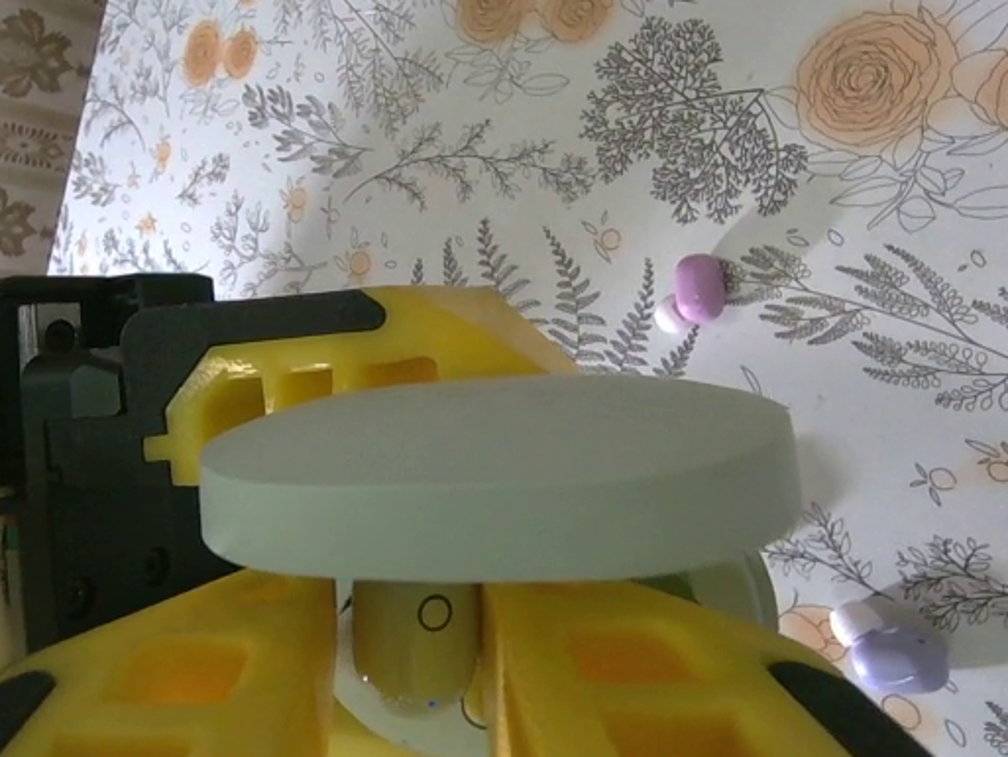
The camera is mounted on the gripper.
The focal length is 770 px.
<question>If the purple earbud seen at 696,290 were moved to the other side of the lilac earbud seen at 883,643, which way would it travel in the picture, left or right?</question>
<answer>right</answer>
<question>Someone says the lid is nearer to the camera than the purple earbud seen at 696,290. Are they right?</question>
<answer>yes</answer>
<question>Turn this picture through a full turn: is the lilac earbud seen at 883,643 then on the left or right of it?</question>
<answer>right</answer>
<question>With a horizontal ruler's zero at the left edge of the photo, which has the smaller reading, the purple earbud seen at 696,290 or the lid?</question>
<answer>the lid</answer>
